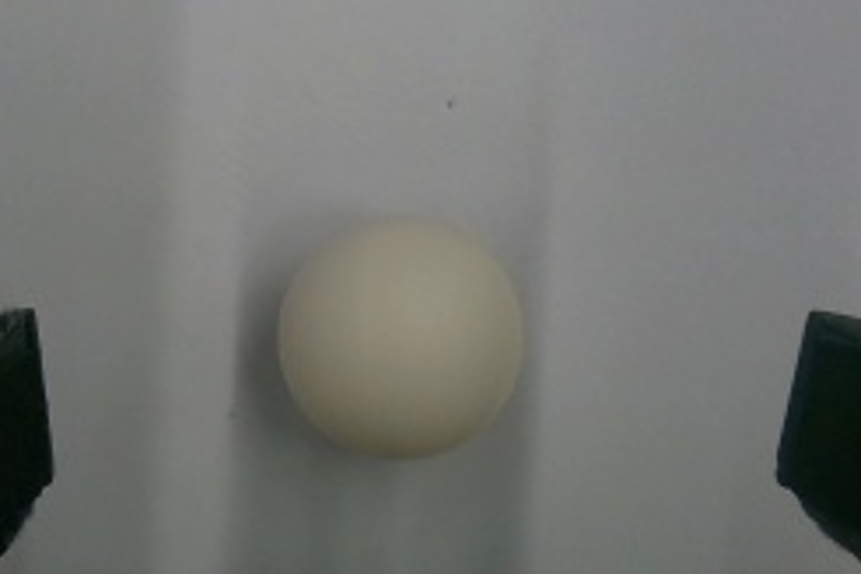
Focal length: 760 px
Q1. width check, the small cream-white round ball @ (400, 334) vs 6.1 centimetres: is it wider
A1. no

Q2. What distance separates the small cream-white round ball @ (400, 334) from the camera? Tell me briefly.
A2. 11.4 centimetres.

